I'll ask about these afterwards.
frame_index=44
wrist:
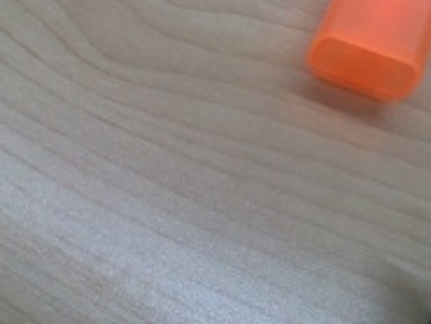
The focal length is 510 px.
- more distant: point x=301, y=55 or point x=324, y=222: Point x=301, y=55
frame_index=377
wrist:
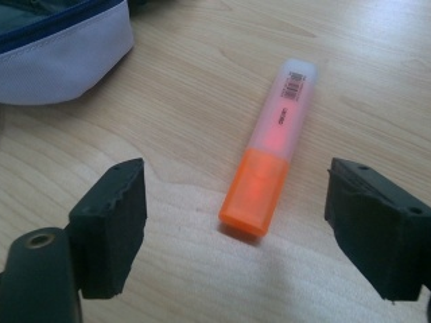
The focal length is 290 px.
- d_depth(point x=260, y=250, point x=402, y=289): 7.2 cm
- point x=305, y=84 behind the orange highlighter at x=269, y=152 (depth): 2.6 cm
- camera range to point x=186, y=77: 20.0 cm
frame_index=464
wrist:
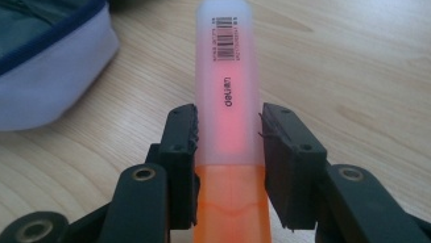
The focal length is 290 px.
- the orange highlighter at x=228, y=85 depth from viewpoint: 10.8 cm
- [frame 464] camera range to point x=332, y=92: 18.0 cm
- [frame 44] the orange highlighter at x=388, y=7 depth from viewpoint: 12.1 cm
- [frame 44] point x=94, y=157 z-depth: 11.1 cm
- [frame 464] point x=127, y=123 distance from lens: 17.4 cm
